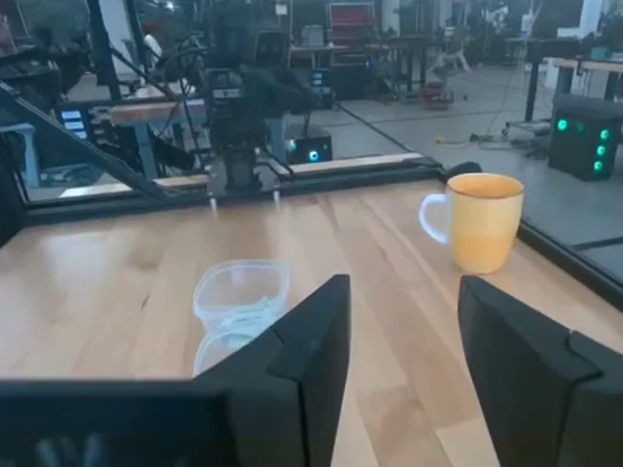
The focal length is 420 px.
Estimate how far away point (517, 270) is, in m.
0.52
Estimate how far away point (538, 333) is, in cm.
7.2
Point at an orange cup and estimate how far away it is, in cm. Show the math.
Pixel: (487, 221)
Opposite edges: (419, 219), (517, 226)
Size in pixels = sqrt((517 - 419)^2 + (226 - 219)^2) = 98 px
True size: about 11.9 cm
Distance = focal length * true size / size in pixels = 420 * 11.9 / 98 = 51.0 cm
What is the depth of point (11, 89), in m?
0.63
